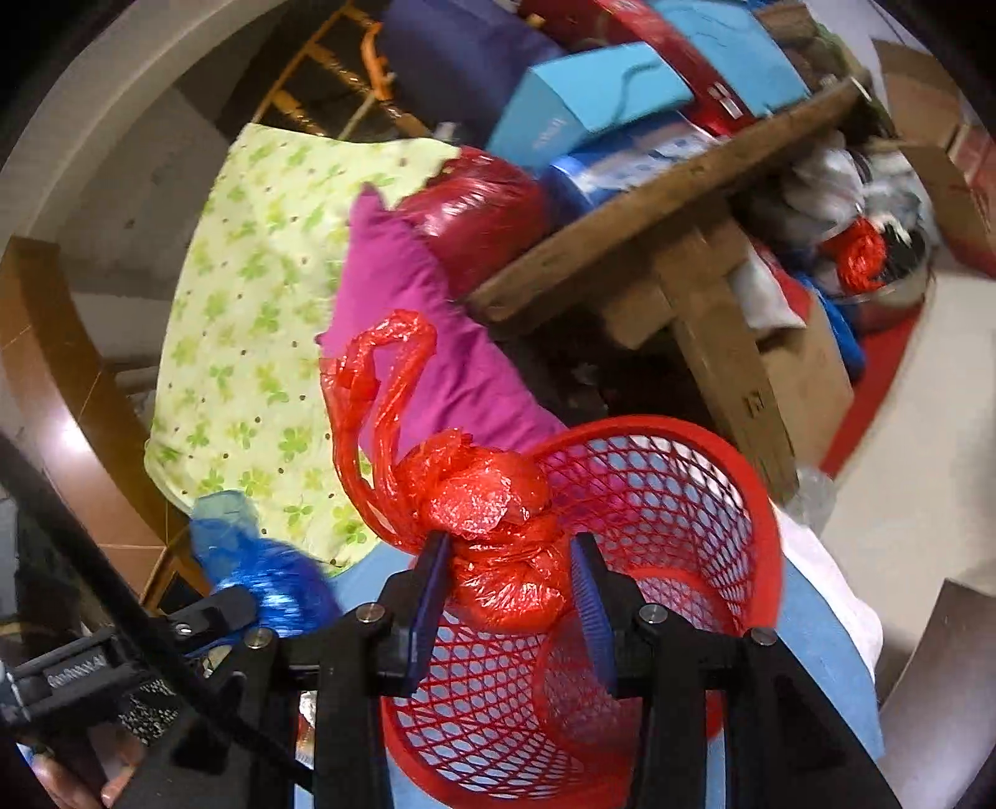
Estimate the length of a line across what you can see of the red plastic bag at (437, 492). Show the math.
Real size ≈ 5.1 cm
Edges: (380, 536), (494, 449)
Size in the image = √((494 − 380)² + (536 − 449)²) = 143 px
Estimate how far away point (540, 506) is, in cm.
11.9
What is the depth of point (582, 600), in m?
0.10
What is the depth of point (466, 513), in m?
0.11
